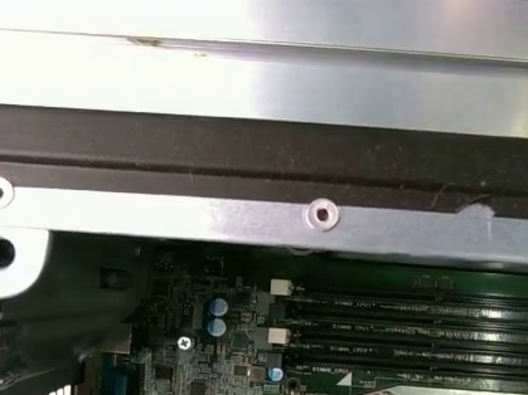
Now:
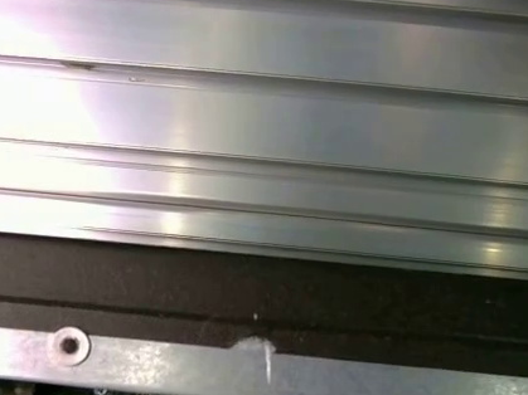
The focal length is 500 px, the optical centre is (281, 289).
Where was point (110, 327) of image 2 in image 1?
[356, 198]
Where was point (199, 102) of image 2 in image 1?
[267, 73]
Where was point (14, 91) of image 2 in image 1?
[88, 65]
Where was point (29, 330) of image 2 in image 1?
[286, 202]
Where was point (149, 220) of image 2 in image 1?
hidden
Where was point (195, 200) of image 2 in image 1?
hidden
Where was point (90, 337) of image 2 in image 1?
[339, 207]
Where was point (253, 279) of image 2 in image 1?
[479, 154]
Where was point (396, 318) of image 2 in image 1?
out of view
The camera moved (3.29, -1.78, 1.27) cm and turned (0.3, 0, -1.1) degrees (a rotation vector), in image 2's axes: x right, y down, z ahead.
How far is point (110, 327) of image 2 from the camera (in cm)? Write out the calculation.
Match in image 1: (356, 198)
Lens distortion: small
With the camera's turn undone = (356, 198) rotated by (-0.3, 0, 1.1) degrees = (358, 202)
Shift in x = 358 − 110 = 248 px
Pixels from centre = 358 − 281 = 77 px
Depth = (focal length × move right − pixels from centre × move ahead) ÷ shift = (500 × 3.29 − 77 × 1.27) ÷ 248 = (1645 − 97.79) ÷ 248 = 1547.21 ÷ 248 = 6.2 cm
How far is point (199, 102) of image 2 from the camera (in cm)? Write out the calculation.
Match in image 1: (267, 73)
Lens distortion: small
With the camera's turn undone = (267, 73) rotated by (-0.3, 0, 1.1) degrees = (271, 76)
Shift in x = 271 − 199 = 72 px
Pixels from centre = 271 − 281 = -10 px
Depth = (focal length × move right − pixels from centre × move ahead) ÷ shift = (500 × 3.29 − (-10) × 1.27) ÷ 72 = (1645 − (-12.7)) ÷ 72 = 1657.7 ÷ 72 = 23.0 cm
